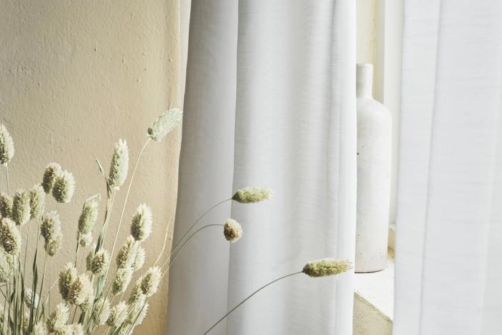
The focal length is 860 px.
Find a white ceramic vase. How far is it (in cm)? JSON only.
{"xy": [372, 175], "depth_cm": 93.2}
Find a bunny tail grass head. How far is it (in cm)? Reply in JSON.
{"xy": [118, 165], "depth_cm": 74.9}
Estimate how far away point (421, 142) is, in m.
0.673
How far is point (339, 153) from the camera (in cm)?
82.8
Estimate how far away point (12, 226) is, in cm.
71.6
